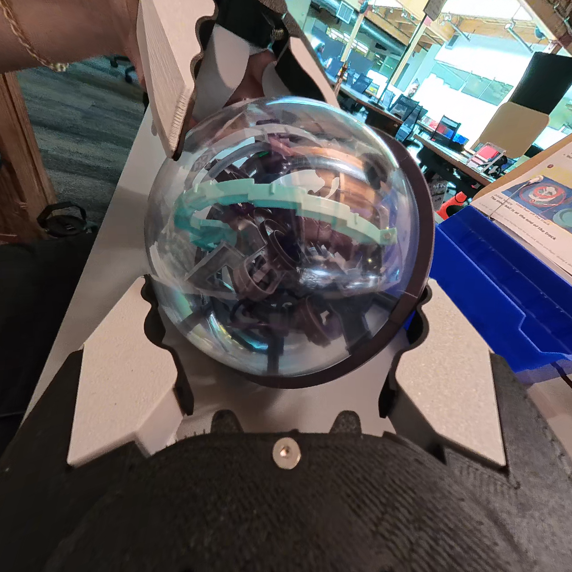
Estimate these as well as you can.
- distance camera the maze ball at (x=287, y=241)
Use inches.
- Relative to the camera, the maze ball at (x=287, y=241) sits at a depth of 3.7 in.
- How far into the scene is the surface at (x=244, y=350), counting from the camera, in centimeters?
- Relative to the camera, the surface at (x=244, y=350) sits at a depth of 10.5 cm.
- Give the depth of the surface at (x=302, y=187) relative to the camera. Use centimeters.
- The distance from the camera to the surface at (x=302, y=187) is 9.3 cm.
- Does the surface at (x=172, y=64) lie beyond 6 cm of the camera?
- yes
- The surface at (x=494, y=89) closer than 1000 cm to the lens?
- yes
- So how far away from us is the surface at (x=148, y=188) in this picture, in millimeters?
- The distance from the camera to the surface at (x=148, y=188) is 273 mm.
